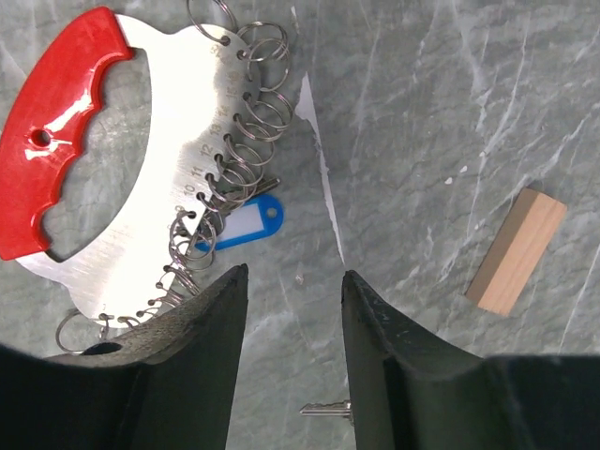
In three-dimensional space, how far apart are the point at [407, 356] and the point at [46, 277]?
About 18.5 cm.

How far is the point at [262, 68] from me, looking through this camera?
About 18.8 cm.

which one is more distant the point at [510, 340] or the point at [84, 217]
The point at [510, 340].

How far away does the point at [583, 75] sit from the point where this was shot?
About 22.3 cm.

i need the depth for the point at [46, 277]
About 19.3 cm.

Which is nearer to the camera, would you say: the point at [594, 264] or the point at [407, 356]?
The point at [407, 356].

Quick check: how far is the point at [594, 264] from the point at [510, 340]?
About 7.7 cm.

